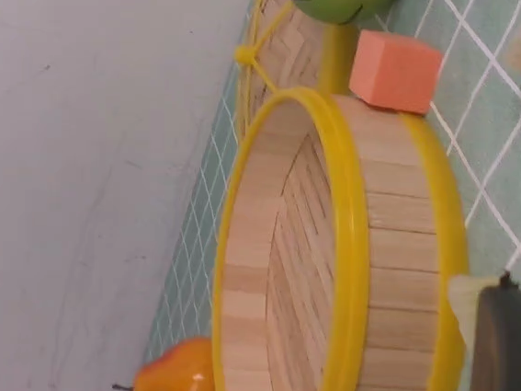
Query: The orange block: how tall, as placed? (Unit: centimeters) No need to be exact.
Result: 3cm.
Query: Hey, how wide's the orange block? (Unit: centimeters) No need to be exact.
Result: 5cm.
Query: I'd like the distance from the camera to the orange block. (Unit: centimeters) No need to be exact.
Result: 44cm.
